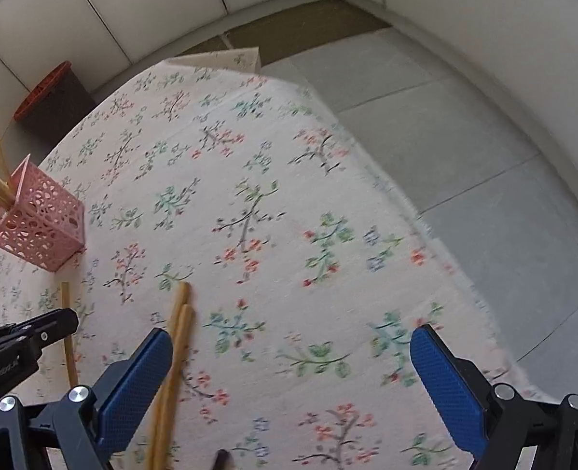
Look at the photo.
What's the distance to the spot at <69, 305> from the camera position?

238 mm

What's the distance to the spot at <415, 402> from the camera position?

145 mm

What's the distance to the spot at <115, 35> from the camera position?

744 mm

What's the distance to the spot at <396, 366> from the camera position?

157 mm

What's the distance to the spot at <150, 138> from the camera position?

310 mm

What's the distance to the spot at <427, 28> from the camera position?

569 mm

